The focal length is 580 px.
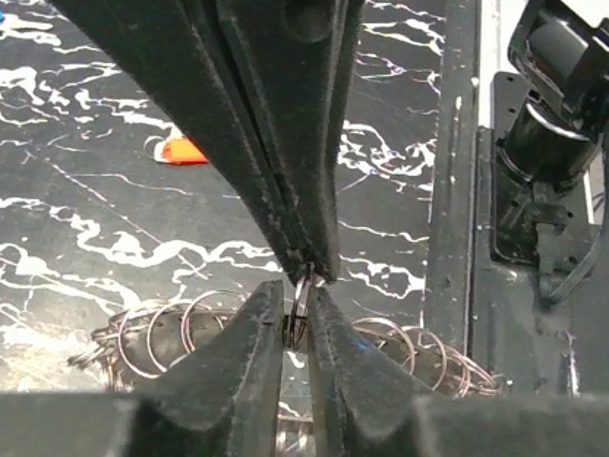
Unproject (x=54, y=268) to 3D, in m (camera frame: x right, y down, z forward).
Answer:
(-0.162, 0.026, 0.371)

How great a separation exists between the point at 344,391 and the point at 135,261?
321mm

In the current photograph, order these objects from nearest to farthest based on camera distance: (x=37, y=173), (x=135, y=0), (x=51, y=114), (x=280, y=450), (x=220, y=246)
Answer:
(x=135, y=0)
(x=280, y=450)
(x=220, y=246)
(x=37, y=173)
(x=51, y=114)

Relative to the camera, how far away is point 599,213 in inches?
16.87

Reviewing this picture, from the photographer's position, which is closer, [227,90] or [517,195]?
[227,90]

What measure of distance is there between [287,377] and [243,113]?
0.844 ft

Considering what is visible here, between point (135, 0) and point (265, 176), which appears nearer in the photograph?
point (135, 0)

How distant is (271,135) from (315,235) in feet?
0.103

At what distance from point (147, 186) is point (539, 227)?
0.932 ft

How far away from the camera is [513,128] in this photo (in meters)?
0.431

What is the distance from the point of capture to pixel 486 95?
1.647 feet

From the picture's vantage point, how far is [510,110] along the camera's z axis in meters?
0.485

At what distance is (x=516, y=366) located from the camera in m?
0.359

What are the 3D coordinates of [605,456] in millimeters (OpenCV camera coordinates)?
(17, 13, 32)

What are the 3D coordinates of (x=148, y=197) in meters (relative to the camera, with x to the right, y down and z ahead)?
(-0.111, -0.022, 0.409)

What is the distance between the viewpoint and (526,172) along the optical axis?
43.2cm

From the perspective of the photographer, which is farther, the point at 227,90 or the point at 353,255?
the point at 353,255

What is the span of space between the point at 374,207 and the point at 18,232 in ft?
0.811

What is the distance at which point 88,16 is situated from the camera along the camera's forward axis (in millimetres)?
86

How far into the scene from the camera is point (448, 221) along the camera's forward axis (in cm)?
42.3

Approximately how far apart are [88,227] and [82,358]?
9.7 cm

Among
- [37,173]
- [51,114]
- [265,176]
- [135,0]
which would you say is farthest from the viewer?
[51,114]

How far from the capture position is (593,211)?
428mm
